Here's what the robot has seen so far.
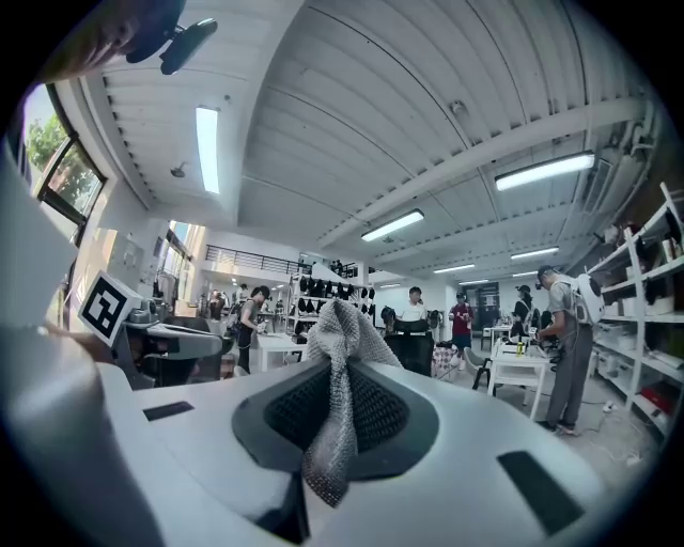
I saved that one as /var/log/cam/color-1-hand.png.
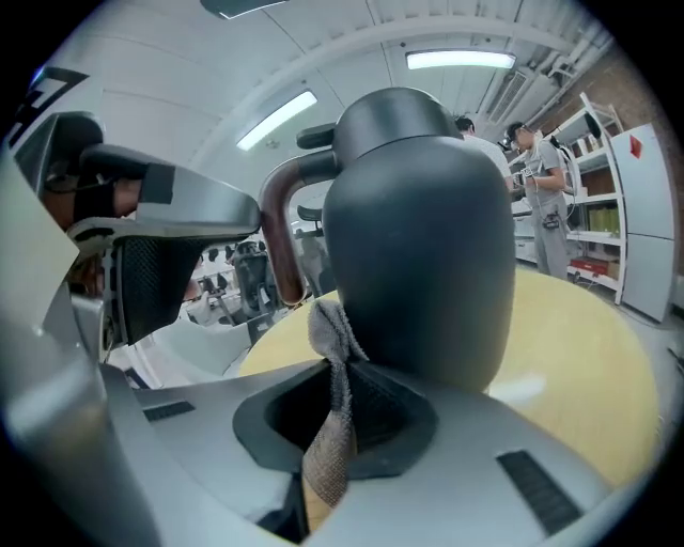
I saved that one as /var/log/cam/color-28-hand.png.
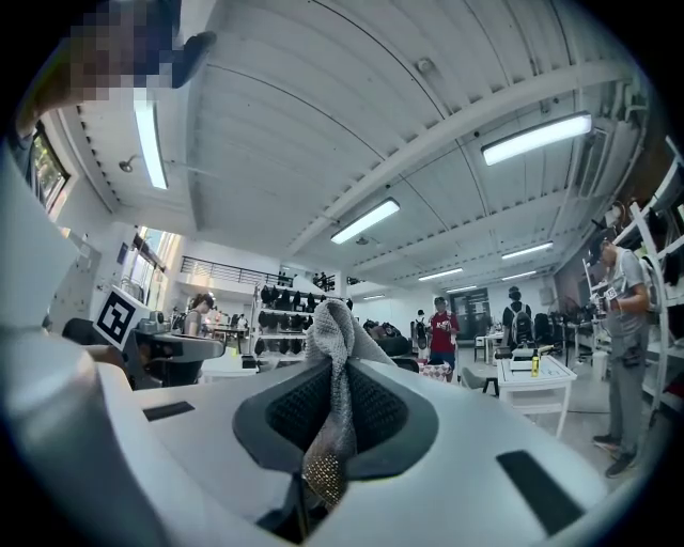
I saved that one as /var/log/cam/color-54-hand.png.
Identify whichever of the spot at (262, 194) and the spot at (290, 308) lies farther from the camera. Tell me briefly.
It would be the spot at (290, 308).
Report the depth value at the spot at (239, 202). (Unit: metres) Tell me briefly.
The depth is 2.11 metres.
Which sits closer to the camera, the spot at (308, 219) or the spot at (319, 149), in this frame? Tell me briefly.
The spot at (319, 149) sits closer.
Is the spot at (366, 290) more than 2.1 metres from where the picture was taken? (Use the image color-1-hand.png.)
Yes.
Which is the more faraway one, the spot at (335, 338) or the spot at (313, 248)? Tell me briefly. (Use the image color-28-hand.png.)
The spot at (313, 248) is deeper.
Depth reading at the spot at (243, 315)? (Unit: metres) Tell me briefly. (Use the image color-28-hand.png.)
Close to 1.53 metres.
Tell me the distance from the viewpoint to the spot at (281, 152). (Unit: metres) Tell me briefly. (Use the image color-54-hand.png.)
1.43 metres from the camera.
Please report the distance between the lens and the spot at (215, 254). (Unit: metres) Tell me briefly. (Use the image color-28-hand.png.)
The camera is 2.13 metres from the spot at (215, 254).
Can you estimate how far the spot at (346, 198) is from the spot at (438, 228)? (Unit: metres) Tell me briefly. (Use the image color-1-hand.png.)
Roughly 2.06 metres.
